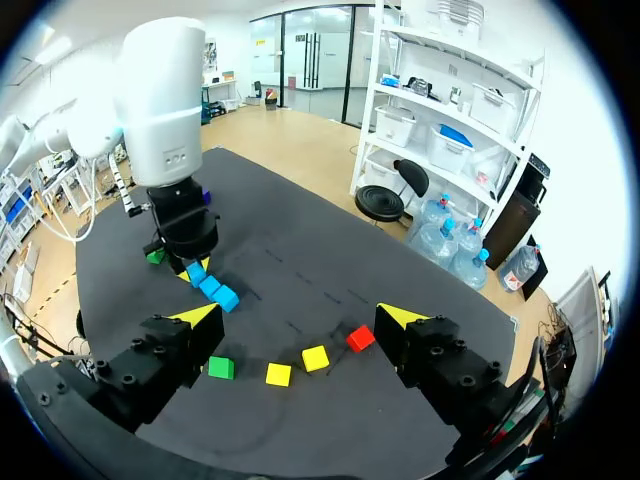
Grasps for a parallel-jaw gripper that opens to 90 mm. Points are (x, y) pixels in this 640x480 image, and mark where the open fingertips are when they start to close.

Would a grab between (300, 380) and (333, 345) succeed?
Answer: Yes

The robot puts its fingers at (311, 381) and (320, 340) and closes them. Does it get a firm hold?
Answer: Yes

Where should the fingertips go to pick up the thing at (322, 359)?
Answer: [[296, 364], [330, 355]]

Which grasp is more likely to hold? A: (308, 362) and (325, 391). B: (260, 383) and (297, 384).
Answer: B

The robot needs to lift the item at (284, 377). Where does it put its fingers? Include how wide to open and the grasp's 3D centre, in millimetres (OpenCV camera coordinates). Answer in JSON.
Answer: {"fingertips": [[261, 373], [297, 377]], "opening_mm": 52, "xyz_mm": [-39, 207, 253]}

